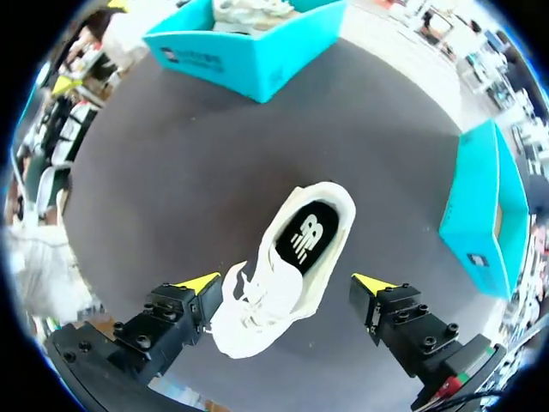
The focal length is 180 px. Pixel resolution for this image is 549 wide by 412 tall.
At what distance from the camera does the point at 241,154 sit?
0.890 feet

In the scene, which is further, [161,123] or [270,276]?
[161,123]

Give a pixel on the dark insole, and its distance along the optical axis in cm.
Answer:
(309,237), 22.3 cm

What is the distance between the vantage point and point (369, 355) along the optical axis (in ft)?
0.814

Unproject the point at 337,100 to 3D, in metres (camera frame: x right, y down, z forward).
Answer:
(0.094, -0.204, 0.280)

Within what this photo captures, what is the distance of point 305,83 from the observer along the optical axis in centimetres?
28.1

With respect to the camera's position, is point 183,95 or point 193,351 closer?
point 193,351

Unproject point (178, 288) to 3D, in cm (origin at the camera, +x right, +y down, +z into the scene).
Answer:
(-5.2, 3.7, 7.0)

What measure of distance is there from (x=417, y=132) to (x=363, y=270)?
302 mm

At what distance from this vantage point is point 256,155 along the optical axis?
271 mm

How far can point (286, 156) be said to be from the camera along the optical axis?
0.272 metres

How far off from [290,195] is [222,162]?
0.398ft

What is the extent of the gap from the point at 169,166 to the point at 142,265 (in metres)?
0.199

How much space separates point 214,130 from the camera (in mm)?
273

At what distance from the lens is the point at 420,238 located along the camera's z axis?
0.266 metres

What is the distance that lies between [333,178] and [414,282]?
0.253 m

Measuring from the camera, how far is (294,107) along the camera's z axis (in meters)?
0.278
